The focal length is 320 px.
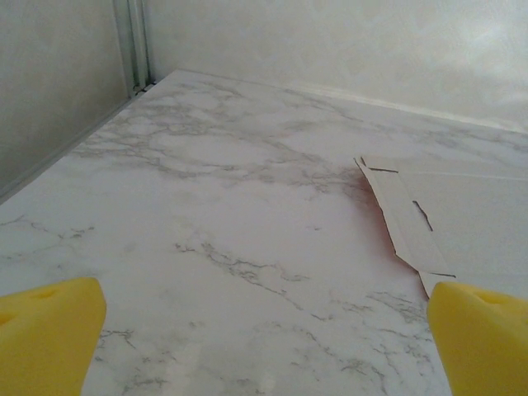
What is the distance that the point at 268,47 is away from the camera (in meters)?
0.450

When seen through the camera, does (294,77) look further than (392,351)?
Yes

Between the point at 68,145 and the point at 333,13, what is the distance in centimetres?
35.7

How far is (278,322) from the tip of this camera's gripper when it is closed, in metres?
0.113

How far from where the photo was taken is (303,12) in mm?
412

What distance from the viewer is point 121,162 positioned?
11.92 inches

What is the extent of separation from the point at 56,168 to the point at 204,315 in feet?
0.652

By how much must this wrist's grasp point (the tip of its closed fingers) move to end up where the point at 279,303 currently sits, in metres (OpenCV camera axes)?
(0.009, 0.039, 0.112)

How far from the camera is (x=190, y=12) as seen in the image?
1.447 ft

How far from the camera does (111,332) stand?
0.596ft

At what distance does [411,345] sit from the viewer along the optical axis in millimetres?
195

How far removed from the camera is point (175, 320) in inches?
7.52

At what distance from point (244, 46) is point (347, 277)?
0.362 metres

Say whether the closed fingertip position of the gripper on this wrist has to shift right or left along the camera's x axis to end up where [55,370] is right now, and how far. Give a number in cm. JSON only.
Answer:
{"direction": "left", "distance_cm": 5.0}

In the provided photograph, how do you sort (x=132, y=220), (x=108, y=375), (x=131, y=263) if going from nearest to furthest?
(x=108, y=375) → (x=131, y=263) → (x=132, y=220)

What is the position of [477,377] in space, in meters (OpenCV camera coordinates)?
(0.049, 0.042, 0.074)

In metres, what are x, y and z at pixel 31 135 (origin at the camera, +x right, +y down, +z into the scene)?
(-0.237, -0.063, 0.327)

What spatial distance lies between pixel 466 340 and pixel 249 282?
153 mm

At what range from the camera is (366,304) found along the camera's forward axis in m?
0.213

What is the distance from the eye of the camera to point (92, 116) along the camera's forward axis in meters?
0.412

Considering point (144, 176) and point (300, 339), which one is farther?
point (144, 176)

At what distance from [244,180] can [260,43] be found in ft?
0.811

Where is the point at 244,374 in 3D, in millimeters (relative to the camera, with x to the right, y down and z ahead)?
(-10, 96, 172)

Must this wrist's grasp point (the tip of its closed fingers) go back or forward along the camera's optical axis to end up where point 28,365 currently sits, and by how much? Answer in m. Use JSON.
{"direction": "back", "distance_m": 0.028}

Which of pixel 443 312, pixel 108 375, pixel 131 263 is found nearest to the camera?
pixel 443 312

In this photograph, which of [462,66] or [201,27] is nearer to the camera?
[462,66]

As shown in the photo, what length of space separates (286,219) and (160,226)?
99 millimetres
